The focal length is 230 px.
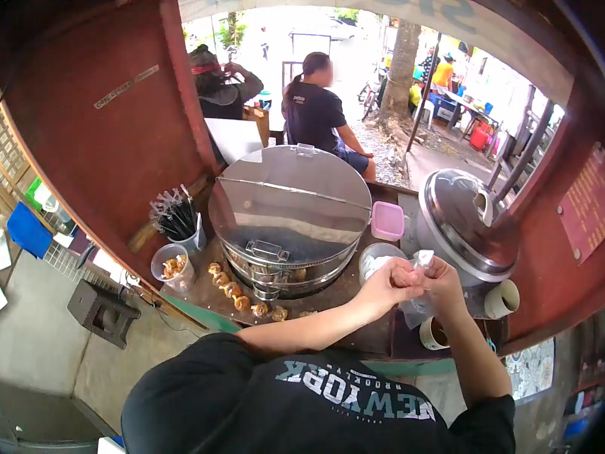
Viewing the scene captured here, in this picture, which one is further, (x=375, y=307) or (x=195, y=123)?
(x=195, y=123)

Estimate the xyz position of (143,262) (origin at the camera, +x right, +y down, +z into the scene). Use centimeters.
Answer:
(-42.5, 9.1, 51.3)

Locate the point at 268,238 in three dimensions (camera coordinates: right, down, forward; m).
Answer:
(-0.070, 0.023, 0.480)

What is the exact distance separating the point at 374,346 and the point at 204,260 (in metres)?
0.563

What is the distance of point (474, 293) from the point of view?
0.608 metres

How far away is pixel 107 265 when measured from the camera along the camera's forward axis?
0.705 metres

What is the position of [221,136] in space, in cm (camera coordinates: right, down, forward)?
(-27.3, -31.6, 72.5)

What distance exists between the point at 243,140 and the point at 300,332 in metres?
0.617

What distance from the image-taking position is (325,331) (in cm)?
32.7

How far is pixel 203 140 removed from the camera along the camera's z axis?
69.8 cm

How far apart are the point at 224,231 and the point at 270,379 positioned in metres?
0.759

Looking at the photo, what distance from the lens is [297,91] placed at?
1323 millimetres

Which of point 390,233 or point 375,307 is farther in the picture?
point 390,233

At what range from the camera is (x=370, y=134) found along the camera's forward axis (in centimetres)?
322.2

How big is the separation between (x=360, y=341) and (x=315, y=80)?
148.5 cm

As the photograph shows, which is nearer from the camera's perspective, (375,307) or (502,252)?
(375,307)

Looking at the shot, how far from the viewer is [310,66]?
122.2 centimetres

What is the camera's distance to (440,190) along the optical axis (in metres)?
0.611

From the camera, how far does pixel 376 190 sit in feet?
2.828

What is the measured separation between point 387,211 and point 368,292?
469 mm

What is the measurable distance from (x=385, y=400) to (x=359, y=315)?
139 millimetres
